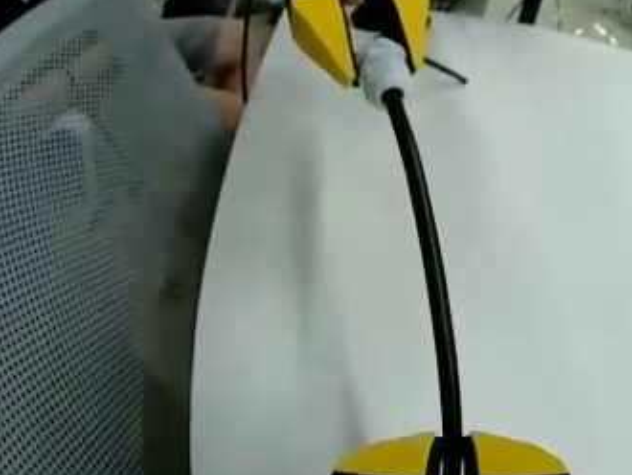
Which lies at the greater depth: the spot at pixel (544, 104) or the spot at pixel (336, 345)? spot at pixel (544, 104)
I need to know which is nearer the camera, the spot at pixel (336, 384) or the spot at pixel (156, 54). spot at pixel (336, 384)
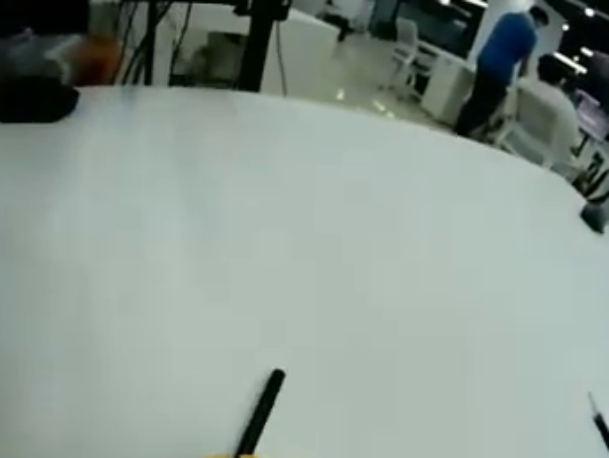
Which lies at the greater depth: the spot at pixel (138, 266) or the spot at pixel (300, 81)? spot at pixel (300, 81)
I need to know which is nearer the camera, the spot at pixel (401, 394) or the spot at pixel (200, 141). spot at pixel (401, 394)
